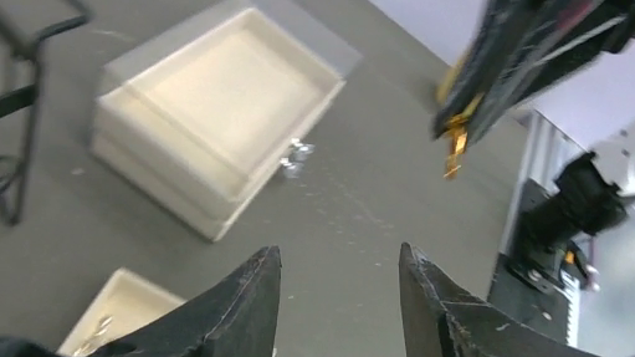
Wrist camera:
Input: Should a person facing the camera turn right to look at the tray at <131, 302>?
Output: Yes.
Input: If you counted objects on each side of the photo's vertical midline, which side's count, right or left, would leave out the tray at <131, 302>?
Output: Right.
